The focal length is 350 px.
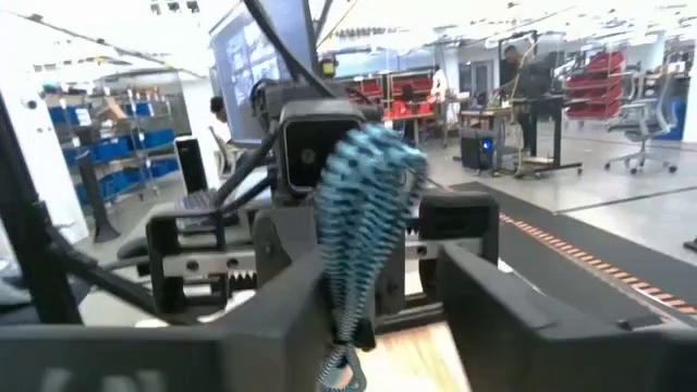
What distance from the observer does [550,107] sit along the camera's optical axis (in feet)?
14.735

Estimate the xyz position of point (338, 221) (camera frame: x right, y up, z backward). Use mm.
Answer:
(-4, -5, -82)

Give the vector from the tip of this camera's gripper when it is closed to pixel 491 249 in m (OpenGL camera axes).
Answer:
(0.068, -0.011, -0.090)

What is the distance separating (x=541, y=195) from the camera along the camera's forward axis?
3810 mm

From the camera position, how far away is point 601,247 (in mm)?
2558

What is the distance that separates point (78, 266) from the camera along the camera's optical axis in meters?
0.482

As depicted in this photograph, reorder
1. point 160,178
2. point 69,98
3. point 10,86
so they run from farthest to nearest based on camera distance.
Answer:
point 160,178 > point 69,98 > point 10,86

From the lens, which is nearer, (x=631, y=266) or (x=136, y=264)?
(x=136, y=264)

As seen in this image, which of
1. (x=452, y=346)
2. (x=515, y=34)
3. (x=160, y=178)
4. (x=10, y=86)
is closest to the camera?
(x=452, y=346)

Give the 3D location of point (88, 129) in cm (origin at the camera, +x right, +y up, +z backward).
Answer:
(-342.3, 89.3, -450.9)

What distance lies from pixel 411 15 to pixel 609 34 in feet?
8.473

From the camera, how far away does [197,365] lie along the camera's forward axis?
3.9 centimetres

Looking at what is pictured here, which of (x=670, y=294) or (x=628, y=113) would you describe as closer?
(x=670, y=294)

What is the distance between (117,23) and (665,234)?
6.177 m

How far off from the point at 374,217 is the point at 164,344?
0.052 meters

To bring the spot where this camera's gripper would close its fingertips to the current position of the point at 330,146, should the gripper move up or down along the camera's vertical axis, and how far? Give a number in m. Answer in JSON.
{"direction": "up", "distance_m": 0.046}

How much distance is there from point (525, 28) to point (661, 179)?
256.4 centimetres

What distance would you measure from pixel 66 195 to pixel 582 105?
21.299ft

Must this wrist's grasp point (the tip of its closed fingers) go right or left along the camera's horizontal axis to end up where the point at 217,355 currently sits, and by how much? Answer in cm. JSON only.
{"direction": "left", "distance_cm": 2.7}

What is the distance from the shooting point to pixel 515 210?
3.459 meters

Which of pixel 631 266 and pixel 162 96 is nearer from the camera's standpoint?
pixel 631 266

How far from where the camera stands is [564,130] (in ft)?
15.816

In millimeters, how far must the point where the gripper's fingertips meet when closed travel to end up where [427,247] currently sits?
91

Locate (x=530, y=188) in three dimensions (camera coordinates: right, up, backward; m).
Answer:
(2.058, 0.106, -4.067)

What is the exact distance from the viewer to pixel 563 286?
2138 mm

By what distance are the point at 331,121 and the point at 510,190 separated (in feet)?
14.270

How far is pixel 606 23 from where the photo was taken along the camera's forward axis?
14.711ft
